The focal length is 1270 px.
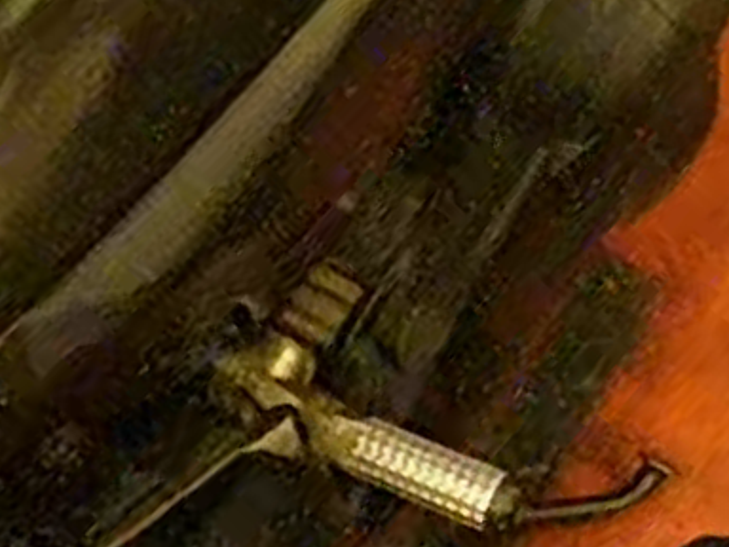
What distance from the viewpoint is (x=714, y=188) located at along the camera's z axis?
93.6 cm

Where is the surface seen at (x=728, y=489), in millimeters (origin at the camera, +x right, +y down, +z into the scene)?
(264, 156, 896)

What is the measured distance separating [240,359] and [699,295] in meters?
0.509

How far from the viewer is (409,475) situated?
20.33 inches

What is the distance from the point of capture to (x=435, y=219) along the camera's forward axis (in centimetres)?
90.9

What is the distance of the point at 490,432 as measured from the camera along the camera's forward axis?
36.32 inches

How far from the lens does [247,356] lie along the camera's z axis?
531mm

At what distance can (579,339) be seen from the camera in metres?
0.920

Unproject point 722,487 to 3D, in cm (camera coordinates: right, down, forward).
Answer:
(25.9, 15.4, 89.7)

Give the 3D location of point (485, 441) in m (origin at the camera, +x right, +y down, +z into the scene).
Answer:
(0.090, 0.122, 0.923)

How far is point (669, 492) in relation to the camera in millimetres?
900

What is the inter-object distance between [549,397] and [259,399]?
16.90 inches

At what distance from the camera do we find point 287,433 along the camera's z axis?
0.517m

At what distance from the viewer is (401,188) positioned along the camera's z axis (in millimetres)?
906
